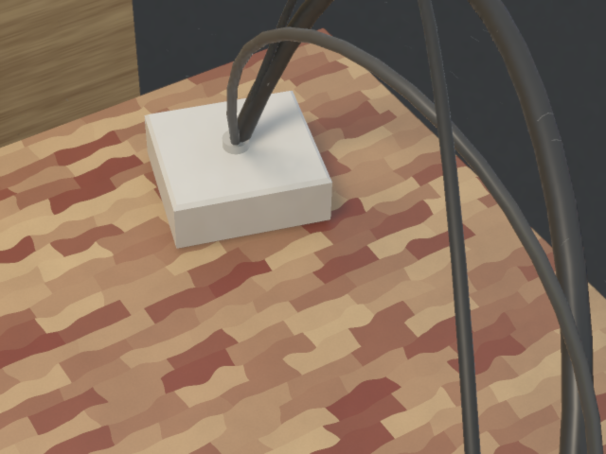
The spot at pixel <525, 242> is how far from the camera in inches? Just the number.

16.0

Let me know the depth of the spot at pixel <529, 100>. (Unit: inches) Just the number.

18.8

Any idea how far the spot at pixel <596, 36> is from the spot at pixel <206, 392> in inches? Just the number.

68.0

So which is further, the spot at pixel <562, 205> or the spot at pixel <596, 36>?

spot at pixel <596, 36>

Range to the spot at pixel <461, 304> in inches? Just the number.

13.9

Let me check the distance from the spot at pixel <461, 304> to the spot at pixel <525, 242>. (Unit: inches) Just the number.

2.5

What is the depth value of the spot at pixel <206, 392> in inches? Just the number.

23.8

What depth would a depth sensor at the camera report for the spot at pixel <419, 109> in inches? Just the number.

16.6

